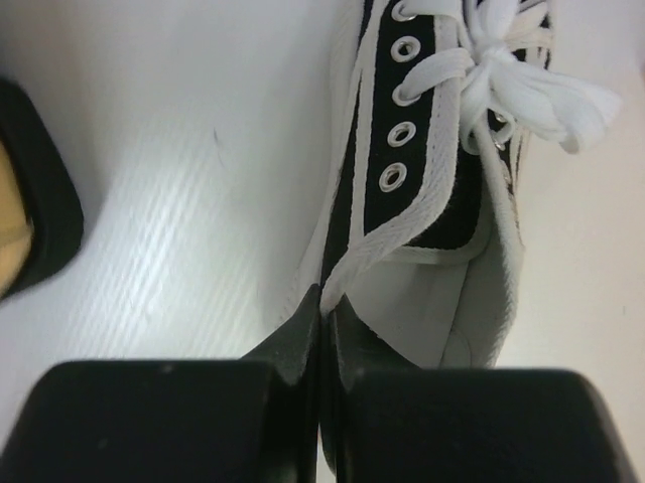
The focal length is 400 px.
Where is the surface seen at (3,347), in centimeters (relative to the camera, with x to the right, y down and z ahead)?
(-14.9, 4.8, 17.9)

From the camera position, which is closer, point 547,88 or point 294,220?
point 547,88

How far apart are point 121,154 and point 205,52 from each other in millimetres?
57

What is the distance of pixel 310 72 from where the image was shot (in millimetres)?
180

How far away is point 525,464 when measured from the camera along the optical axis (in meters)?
0.03

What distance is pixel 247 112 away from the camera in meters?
0.18

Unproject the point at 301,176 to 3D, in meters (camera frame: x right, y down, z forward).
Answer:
(-0.013, -0.032, 0.190)

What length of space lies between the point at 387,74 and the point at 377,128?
0.066 ft

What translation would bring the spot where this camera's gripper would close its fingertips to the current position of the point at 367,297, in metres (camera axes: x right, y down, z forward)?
(0.022, 0.009, 0.055)

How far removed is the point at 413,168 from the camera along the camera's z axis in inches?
4.69

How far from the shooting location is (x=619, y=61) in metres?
0.21

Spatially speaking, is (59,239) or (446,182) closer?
(446,182)

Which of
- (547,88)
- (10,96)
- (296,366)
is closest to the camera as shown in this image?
(296,366)

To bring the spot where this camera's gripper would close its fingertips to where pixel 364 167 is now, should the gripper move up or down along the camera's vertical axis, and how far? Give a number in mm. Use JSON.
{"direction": "up", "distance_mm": 44}

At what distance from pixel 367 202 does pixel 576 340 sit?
0.21 m

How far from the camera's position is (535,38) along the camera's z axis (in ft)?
0.48

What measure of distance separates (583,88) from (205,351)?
19.3 centimetres

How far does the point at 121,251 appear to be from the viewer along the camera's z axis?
18.0 cm

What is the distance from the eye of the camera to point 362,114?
13.8 centimetres

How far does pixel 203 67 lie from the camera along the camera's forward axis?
0.17 metres

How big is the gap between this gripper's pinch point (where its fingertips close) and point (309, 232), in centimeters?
5.4

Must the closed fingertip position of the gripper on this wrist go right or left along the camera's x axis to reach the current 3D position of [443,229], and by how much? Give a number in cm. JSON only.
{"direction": "right", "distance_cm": 5.2}

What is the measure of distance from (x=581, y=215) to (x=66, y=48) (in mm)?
271

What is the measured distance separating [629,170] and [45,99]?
0.30m

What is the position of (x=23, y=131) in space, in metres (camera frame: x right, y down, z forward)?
(-0.113, -0.042, 0.145)

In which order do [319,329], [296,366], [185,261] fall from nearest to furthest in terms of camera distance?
1. [296,366]
2. [319,329]
3. [185,261]
